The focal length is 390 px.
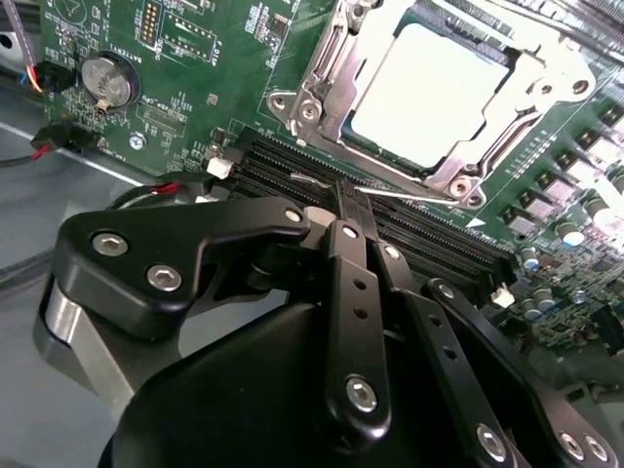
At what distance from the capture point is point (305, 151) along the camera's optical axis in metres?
0.166

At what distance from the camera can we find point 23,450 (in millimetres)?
102

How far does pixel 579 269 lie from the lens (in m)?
0.185

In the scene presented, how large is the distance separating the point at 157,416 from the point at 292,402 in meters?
0.022

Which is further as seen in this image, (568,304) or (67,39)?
(568,304)

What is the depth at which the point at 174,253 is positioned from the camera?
0.080 meters

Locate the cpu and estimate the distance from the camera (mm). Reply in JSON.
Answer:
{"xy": [429, 93], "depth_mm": 136}

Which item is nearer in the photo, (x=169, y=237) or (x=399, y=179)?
(x=169, y=237)

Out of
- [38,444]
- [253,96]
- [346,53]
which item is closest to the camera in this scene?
[38,444]

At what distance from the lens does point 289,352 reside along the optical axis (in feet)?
0.246

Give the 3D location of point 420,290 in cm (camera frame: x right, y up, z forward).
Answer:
(3.4, -1.8, 11.9)

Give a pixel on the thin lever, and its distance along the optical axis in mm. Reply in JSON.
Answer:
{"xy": [419, 195], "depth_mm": 171}

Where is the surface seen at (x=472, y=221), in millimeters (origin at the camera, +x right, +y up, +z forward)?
(74, 5, 177)

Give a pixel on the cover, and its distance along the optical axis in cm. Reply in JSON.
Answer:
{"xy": [327, 73], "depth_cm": 13.9}

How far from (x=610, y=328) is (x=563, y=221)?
2.72 inches

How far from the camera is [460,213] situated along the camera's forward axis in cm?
17.5

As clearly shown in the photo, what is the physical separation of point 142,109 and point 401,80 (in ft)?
0.357

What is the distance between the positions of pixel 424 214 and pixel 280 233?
95mm

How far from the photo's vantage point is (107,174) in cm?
17.9

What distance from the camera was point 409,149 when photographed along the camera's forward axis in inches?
5.92
